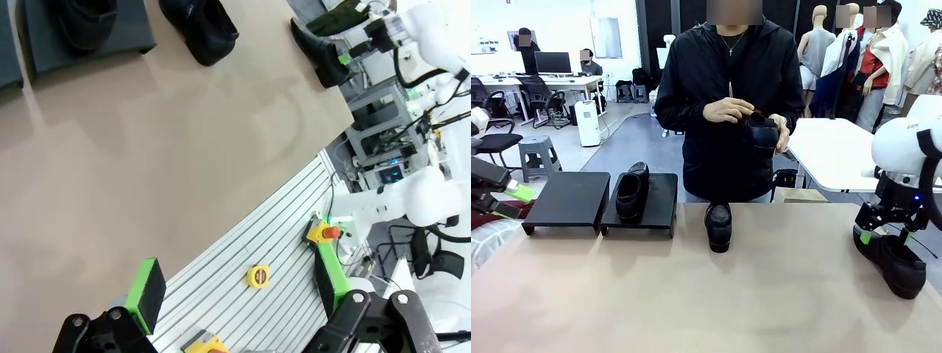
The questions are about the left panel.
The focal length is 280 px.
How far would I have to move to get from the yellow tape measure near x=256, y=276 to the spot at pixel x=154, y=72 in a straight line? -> 20.9 inches
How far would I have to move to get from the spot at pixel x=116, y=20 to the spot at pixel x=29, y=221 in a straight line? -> 13.4 inches
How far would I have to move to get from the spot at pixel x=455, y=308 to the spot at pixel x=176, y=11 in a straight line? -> 140.7 inches
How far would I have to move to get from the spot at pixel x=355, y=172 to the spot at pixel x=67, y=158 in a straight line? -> 108.4 inches
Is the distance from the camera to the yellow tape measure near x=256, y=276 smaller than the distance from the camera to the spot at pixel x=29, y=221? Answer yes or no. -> No
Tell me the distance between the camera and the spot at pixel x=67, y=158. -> 14.6 inches
